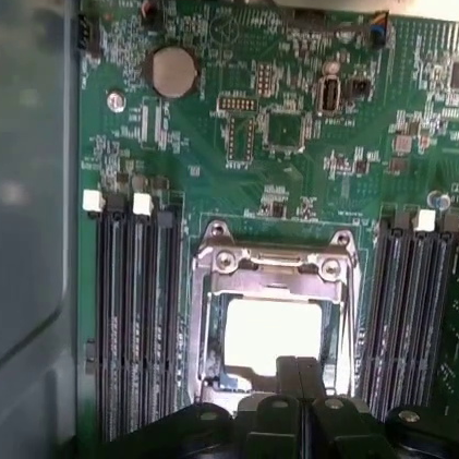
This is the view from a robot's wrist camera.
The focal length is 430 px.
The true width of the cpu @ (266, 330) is 4.3 cm.
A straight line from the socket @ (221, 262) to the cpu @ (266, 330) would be 3.7 cm long.
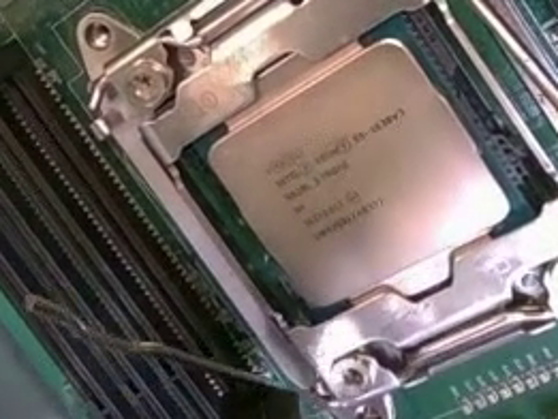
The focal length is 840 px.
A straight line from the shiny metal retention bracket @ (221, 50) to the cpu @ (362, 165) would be 3.3 cm long.
